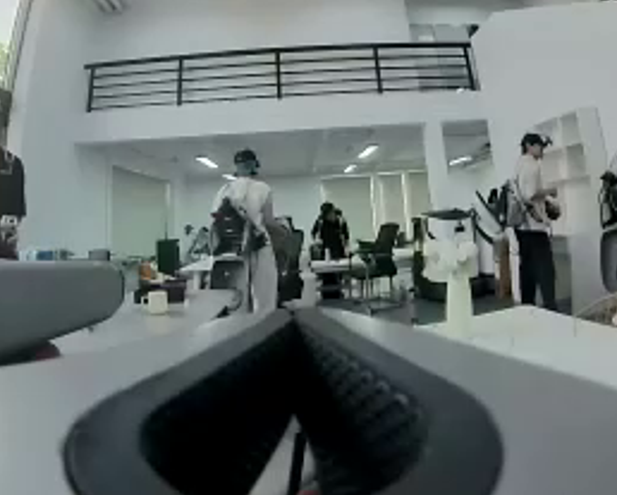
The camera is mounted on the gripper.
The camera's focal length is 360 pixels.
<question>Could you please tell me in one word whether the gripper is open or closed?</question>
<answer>Closed</answer>
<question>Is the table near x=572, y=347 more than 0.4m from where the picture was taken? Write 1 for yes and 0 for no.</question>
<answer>1</answer>
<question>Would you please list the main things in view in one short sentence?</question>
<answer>In view are several people, some wearing backpacks, along with tables, chairs, a white mug, a white fan-like object, white shelves and a balcony with a dark railing.</answer>
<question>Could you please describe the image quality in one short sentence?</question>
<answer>The room is brightly lit, but the image is somewhat blurry and low in resolution.</answer>
